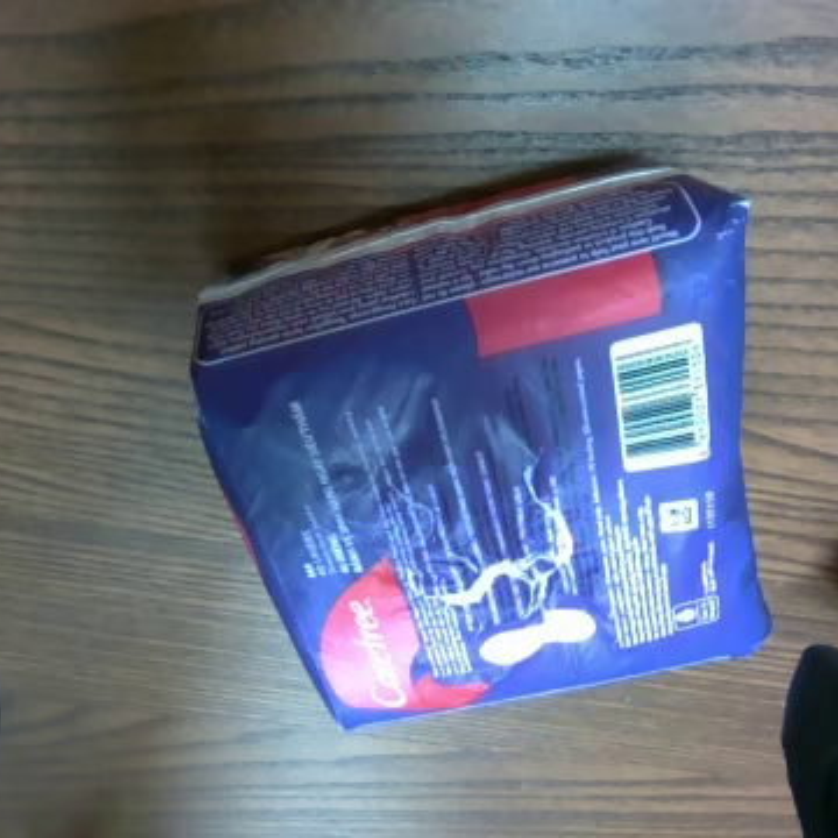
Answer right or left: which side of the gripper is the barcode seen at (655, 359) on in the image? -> right
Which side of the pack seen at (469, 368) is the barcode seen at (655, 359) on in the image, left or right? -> right
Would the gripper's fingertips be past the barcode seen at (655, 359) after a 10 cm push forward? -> yes
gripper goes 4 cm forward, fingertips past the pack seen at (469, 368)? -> no
